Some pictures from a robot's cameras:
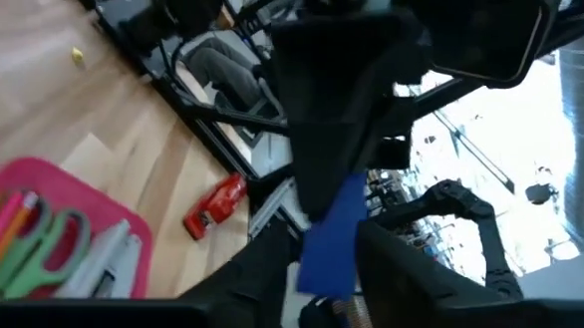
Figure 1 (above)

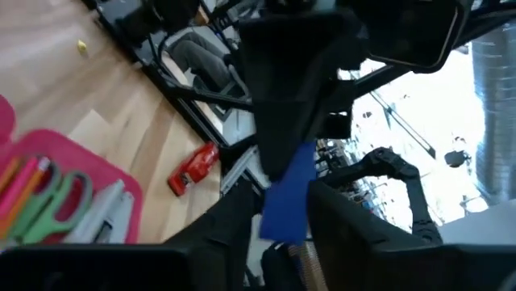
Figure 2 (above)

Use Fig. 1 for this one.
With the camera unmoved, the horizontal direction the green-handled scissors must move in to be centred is right.
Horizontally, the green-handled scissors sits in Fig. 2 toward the left.
